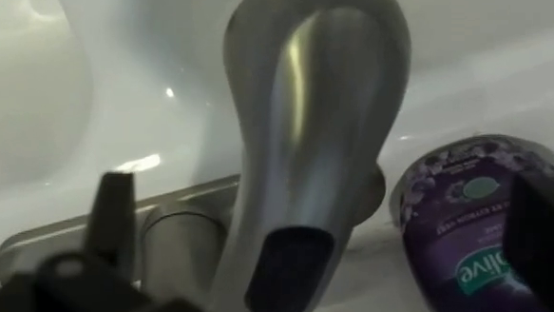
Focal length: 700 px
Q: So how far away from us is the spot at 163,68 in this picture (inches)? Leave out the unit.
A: 16.6
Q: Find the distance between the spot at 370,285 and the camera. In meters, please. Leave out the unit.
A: 0.474
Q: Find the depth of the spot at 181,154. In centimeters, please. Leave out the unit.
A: 44.0
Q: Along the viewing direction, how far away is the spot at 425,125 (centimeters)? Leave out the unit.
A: 44.2
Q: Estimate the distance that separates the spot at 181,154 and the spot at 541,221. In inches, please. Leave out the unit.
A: 12.2
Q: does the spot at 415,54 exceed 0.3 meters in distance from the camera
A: yes
